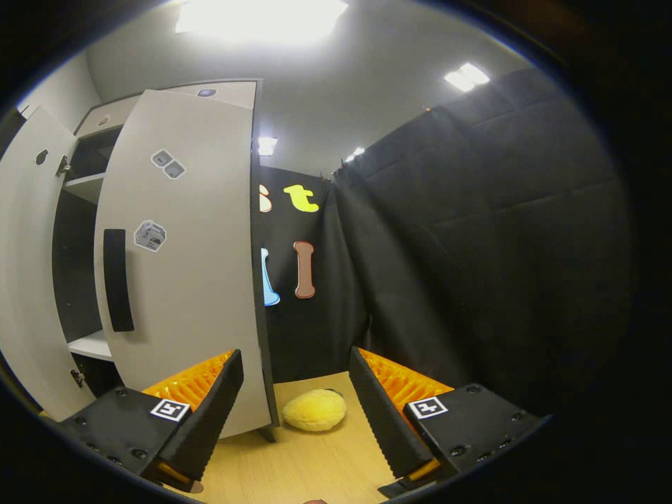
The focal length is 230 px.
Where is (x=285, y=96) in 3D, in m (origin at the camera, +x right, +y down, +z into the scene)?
(-0.372, -1.661, 1.582)

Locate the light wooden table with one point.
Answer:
(308, 468)

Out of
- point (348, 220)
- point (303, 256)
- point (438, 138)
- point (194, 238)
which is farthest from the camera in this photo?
point (348, 220)

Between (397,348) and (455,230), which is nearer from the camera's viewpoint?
(455,230)

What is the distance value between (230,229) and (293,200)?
1018mm

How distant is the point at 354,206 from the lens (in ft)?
4.529

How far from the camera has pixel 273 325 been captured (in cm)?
101.3

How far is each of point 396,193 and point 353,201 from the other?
14.55 inches

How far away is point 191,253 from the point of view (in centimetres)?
30.2

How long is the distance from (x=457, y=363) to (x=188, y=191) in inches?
43.90

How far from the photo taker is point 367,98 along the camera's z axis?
1.619m

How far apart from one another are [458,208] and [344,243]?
76.7cm

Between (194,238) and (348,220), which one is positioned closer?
(194,238)

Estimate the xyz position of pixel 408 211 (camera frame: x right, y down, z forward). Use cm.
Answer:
(36.0, -22.0, 103.8)

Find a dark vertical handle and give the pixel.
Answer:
[117,280]

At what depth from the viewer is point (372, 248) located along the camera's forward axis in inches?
48.94

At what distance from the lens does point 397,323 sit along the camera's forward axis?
103.7 centimetres

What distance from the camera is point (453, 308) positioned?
821 mm

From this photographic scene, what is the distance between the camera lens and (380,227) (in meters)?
1.219
